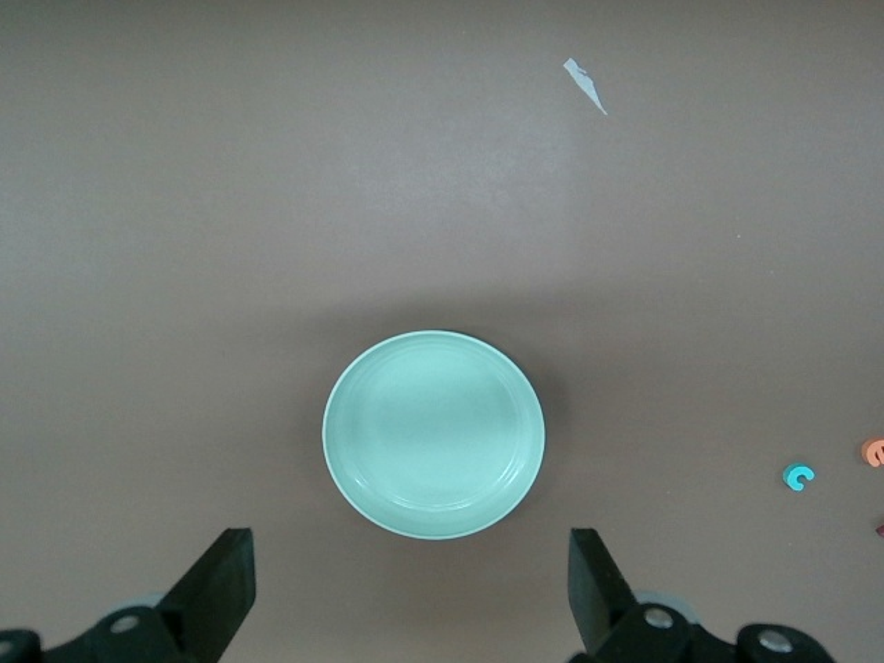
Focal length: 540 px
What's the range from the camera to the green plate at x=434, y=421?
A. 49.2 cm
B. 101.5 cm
A.

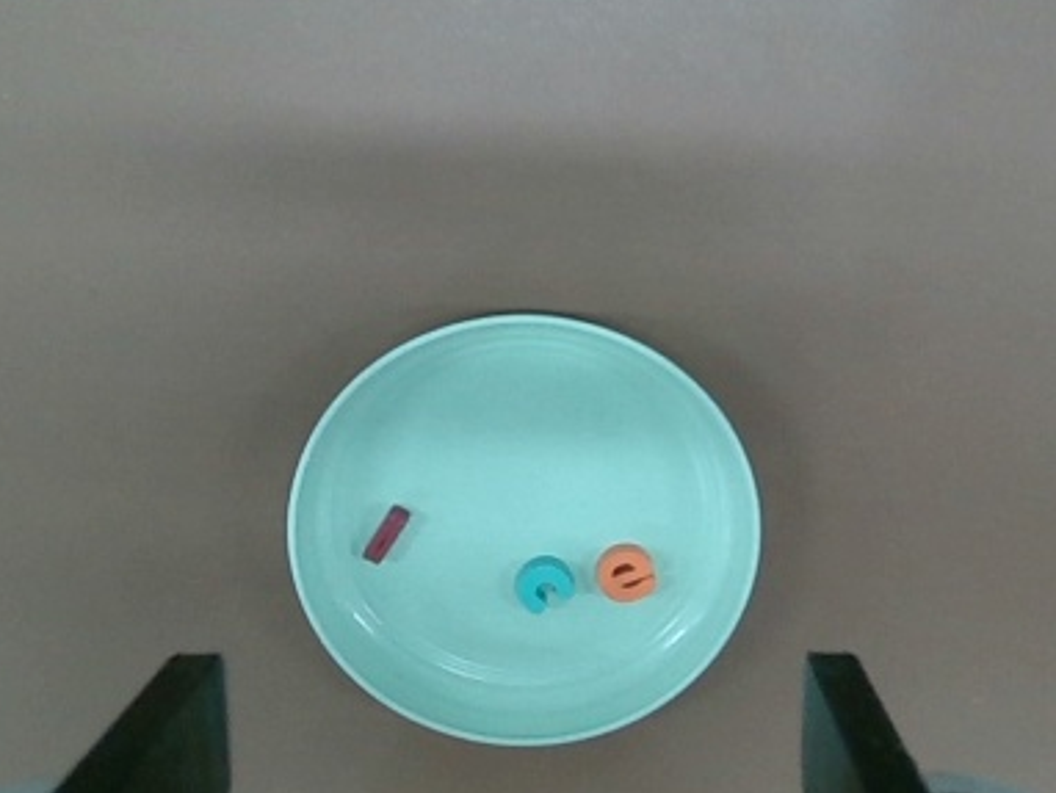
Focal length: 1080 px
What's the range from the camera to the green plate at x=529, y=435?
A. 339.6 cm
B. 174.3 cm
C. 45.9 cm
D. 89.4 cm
C.

